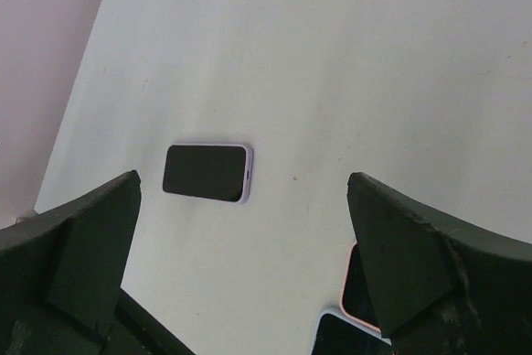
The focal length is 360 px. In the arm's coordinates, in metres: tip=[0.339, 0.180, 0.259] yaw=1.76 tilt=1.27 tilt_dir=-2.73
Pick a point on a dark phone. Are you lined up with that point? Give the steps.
Dark phone: pixel (356, 301)
Going straight down, the gripper lands at: (394, 210)
Offset right in the picture ≈ -0.042 m
Offset up in the picture ≈ -0.084 m
Picture right, in the arm's axes = (cos(yaw), sin(yaw)) = (cos(1.76), sin(1.76)) = (-0.188, 0.982)
Picture up, in the arm's axes = (-sin(yaw), cos(yaw)) = (-0.982, -0.188)
Move = offset right * picture right + offset up * picture up = -0.042 * (-0.188, 0.982) + (-0.084) * (-0.982, -0.188) = (0.090, -0.025) m
Goal = tip + move = (0.339, 0.180) + (0.090, -0.025) = (0.429, 0.155) m
Length of the move = sqrt(0.090^2 + (-0.025)^2) = 0.093 m
Lined up (within 0.02 m)? 0.093 >= 0.02, so no
